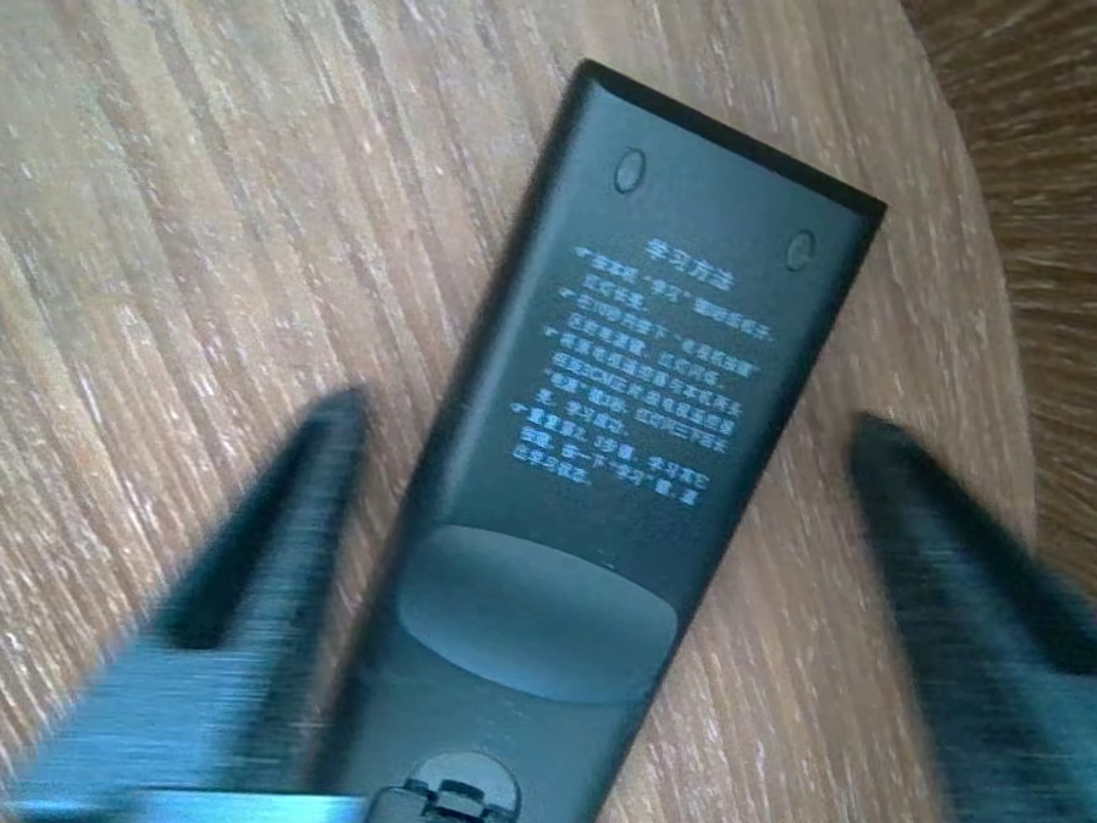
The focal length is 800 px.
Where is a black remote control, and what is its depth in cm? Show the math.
Position in the image: (688, 242)
Endpoints: (428, 440), (713, 572)
Size in pixels = sqrt((713 - 428)^2 + (572 - 440)^2) = 314 px
Real size ≈ 4.7 cm
Distance = focal length * real size / size in pixels = 800 * 4.7 / 314 = 12.0 cm
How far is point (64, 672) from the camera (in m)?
0.135
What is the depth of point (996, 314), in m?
0.134
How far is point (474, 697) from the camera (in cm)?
12.1
